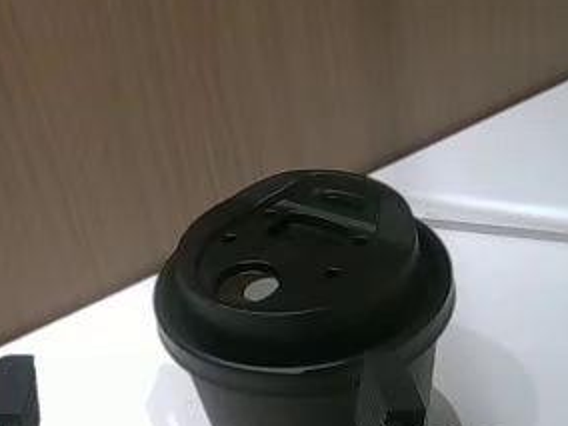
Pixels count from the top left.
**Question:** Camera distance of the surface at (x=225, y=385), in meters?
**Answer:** approximately 0.205 m

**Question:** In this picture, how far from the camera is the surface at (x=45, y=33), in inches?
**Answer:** approximately 13.4 in

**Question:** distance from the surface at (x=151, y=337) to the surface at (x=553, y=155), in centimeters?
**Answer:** approximately 26.4 cm

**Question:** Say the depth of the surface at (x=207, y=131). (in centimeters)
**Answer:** approximately 40.6 cm

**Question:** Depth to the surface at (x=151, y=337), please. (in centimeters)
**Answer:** approximately 37.6 cm

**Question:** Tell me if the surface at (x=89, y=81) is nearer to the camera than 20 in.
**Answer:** yep

